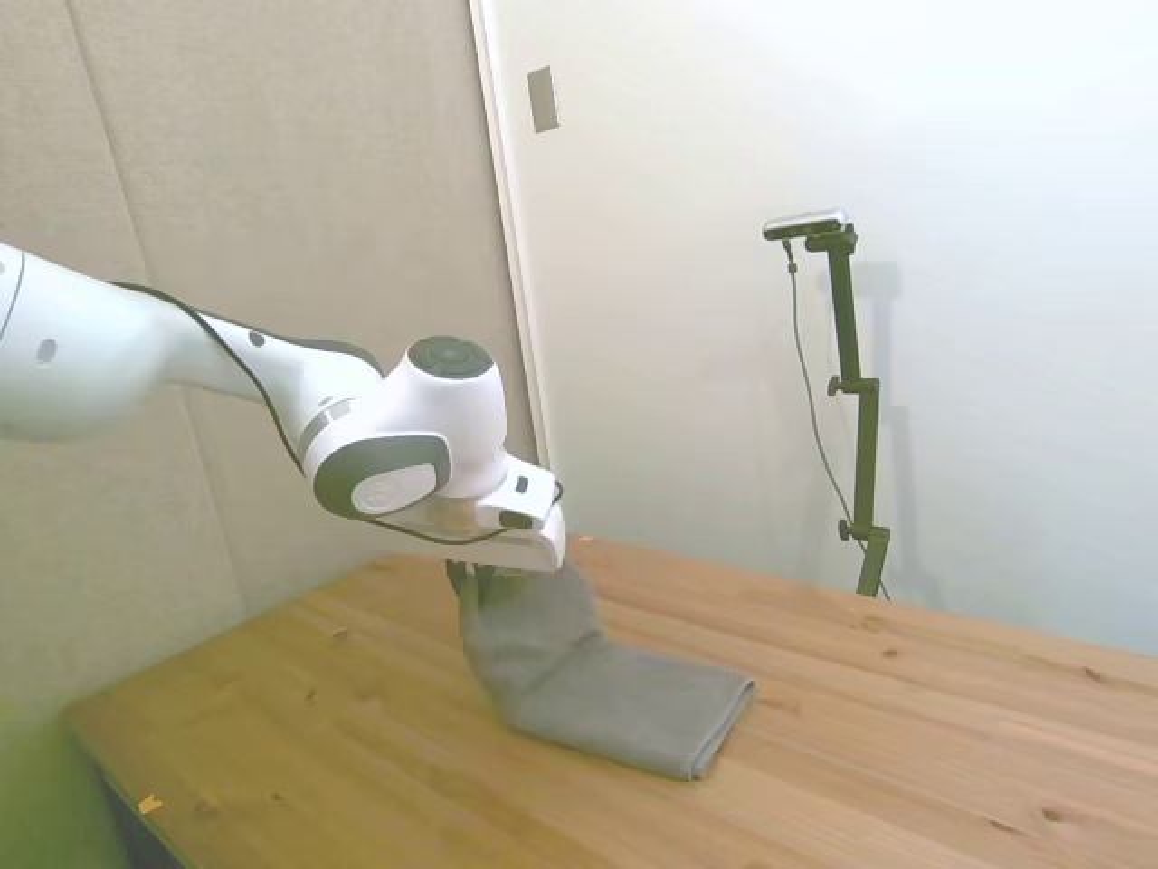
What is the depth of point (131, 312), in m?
0.44
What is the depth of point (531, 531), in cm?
68.4
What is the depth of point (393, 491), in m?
0.58
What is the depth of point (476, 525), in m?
0.67
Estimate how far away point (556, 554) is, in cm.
71.0
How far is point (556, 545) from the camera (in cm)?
70.1
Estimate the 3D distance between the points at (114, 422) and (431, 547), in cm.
34.0
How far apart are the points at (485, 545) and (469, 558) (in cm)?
2.9
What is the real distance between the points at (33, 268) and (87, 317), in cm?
3.6
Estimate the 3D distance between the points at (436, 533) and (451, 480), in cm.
11.3
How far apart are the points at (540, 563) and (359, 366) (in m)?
0.27
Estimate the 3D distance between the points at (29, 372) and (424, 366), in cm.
25.4
